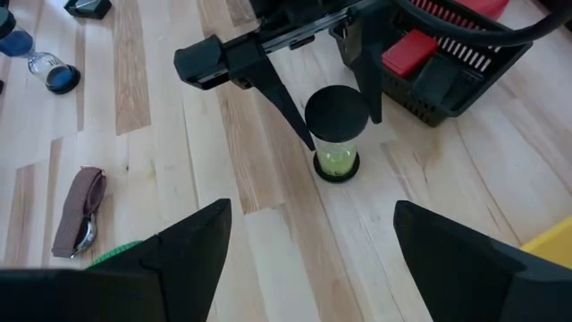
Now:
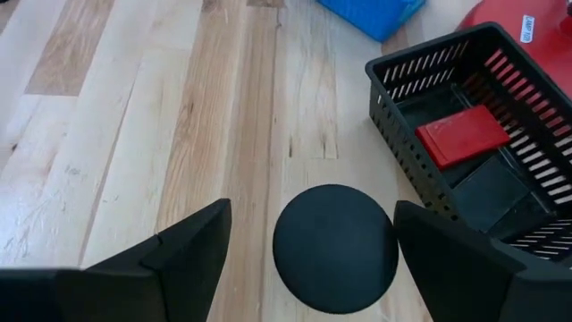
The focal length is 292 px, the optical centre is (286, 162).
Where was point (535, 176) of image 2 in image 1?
[463, 60]
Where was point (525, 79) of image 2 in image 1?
[431, 2]
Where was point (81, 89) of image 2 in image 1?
[151, 119]
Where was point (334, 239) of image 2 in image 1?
[341, 107]
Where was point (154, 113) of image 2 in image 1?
[204, 116]
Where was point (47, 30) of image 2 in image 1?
[111, 93]
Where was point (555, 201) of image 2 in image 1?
[480, 70]
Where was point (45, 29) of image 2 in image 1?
[109, 93]
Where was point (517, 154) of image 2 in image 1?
[447, 51]
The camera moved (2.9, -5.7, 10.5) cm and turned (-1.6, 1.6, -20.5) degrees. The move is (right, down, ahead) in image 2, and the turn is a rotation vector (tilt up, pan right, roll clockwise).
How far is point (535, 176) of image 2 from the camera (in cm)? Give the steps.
In image 1: (463, 60)
Lens distortion: small
Corrected for the turn = (463, 60) rotated by (1.6, -1.6, 20.5) degrees = (479, 119)
Disparity in y = 119 − 176 = -57 px
Pixels from centre = 119 − 162 = -43 px
Depth = (focal length × move down − pixels from centre × move ahead) / disparity = (292 × (-5.7) − (-43) × 10.5) / (-57) = (-1664.4 − (-451.5)) / (-57) = -1212.9 / (-57) = 21.3 cm
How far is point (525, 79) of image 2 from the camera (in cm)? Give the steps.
In image 1: (431, 2)
Lens distortion: small
Corrected for the turn = (431, 2) rotated by (1.6, -1.6, 20.5) degrees = (471, 54)
Disparity in x = 471 − 525 = -54 px
Pixels from centre = 471 − 286 = 185 px
Depth = (focal length × move right − pixels from centre × move ahead) / disparity = (292 × 2.9 − 185 × 10.5) / (-54) = (846.8 − 1942.5) / (-54) = -1095.7 / (-54) = 20.3 cm
